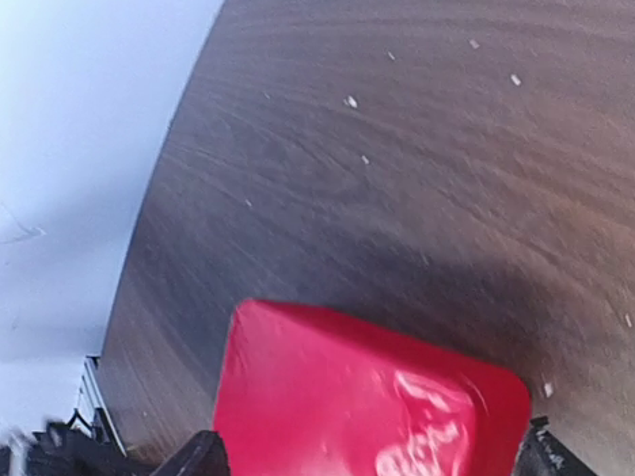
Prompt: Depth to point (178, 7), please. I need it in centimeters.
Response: 61.1 cm

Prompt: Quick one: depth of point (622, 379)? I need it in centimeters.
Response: 17.8 cm

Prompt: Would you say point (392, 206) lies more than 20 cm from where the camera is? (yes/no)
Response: yes

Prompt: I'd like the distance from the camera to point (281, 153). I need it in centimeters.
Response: 40.6 cm

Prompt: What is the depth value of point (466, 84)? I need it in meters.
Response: 0.275 m

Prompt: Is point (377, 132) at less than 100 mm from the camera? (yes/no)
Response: no

